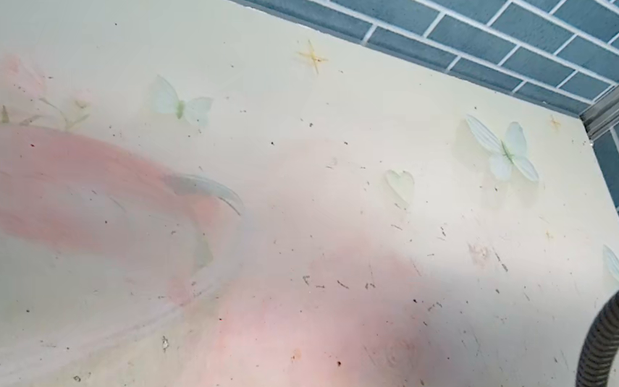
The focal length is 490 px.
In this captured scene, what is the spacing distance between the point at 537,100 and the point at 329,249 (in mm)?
474

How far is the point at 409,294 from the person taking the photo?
399 millimetres

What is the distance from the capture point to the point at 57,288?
29.4cm

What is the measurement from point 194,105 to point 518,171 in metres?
0.37

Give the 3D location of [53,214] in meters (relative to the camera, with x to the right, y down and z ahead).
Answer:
(-0.146, 0.015, 0.315)

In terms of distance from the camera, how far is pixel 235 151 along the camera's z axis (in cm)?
39.5

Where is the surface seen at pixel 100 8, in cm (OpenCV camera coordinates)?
(-14.4, -11.8, 40.6)

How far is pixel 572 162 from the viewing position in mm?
636

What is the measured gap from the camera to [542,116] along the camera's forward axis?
2.134 ft

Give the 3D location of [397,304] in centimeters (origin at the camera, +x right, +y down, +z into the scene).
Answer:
(7.4, 8.7, 38.8)

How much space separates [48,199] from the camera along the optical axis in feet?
1.05

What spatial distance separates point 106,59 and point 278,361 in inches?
9.04

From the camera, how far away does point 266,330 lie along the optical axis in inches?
13.01

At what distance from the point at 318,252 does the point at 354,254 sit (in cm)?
3.2

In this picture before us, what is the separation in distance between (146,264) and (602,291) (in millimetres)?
504

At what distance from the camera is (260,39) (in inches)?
18.35

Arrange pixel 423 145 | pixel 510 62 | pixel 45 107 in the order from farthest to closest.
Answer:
1. pixel 510 62
2. pixel 423 145
3. pixel 45 107

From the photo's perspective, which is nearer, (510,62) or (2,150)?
(2,150)

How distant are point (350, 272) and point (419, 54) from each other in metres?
0.32

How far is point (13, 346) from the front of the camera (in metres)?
0.27

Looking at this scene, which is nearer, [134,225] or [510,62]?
[134,225]

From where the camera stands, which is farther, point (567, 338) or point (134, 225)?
point (567, 338)

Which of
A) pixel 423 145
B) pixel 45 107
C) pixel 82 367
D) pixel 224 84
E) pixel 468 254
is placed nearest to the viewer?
pixel 82 367
